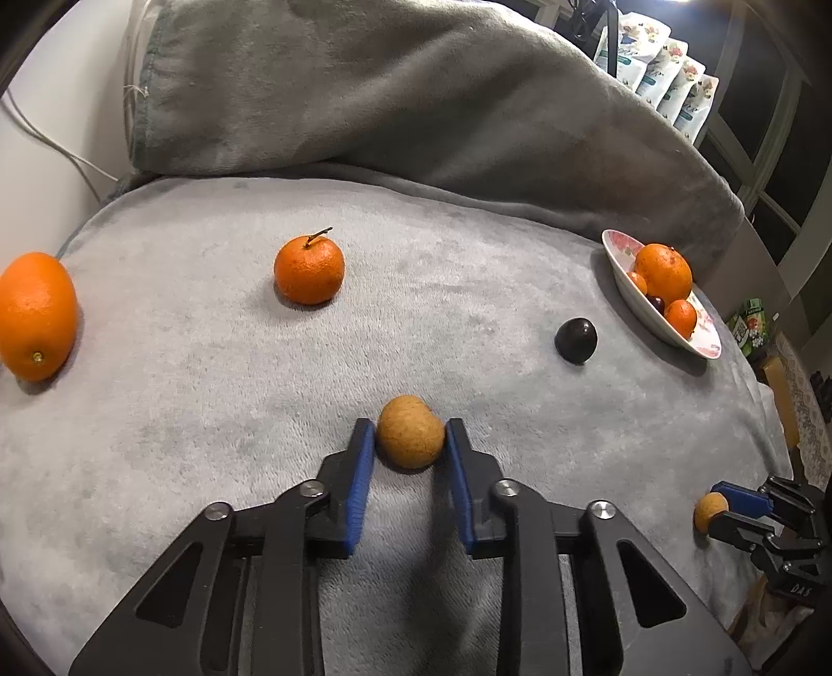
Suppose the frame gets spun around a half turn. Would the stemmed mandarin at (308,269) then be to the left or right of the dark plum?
right
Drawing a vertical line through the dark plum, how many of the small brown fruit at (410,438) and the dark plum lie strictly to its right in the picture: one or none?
none
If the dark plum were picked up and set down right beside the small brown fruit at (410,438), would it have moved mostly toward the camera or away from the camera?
toward the camera
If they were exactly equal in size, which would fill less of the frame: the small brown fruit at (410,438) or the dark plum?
the dark plum
